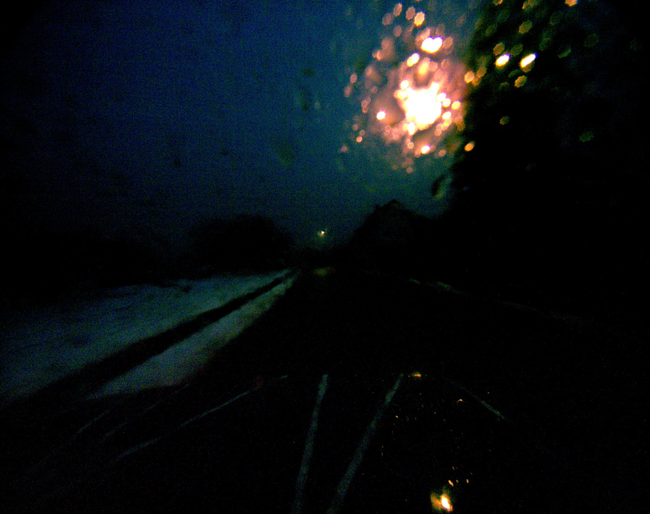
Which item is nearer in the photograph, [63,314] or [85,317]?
[85,317]

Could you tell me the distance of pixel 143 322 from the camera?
5.76m

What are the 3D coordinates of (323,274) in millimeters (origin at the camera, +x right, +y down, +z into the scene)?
(-262, 1574, 23703)

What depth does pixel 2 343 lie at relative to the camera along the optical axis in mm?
5621

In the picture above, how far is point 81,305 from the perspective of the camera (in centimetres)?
1327

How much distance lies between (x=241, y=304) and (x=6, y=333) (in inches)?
280

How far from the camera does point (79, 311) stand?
11.0 meters

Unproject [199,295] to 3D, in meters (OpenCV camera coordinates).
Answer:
(-5.95, 1.67, 10.69)

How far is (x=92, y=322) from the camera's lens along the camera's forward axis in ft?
23.5

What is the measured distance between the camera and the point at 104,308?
1079 cm

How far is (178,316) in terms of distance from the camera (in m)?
6.12

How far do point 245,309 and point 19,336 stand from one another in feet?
19.7

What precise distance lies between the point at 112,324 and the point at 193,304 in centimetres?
208

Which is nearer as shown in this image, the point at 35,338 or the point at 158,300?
the point at 35,338

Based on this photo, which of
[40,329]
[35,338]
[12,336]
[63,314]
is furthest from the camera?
[63,314]

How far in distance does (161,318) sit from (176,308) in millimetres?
1690

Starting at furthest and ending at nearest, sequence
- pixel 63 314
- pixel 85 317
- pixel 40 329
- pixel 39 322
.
pixel 63 314
pixel 39 322
pixel 85 317
pixel 40 329

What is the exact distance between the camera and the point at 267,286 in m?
13.2

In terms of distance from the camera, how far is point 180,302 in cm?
900

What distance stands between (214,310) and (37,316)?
10710 millimetres

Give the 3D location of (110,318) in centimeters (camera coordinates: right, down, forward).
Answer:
(-677, 186, 718)

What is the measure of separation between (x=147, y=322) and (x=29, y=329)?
5.38 m
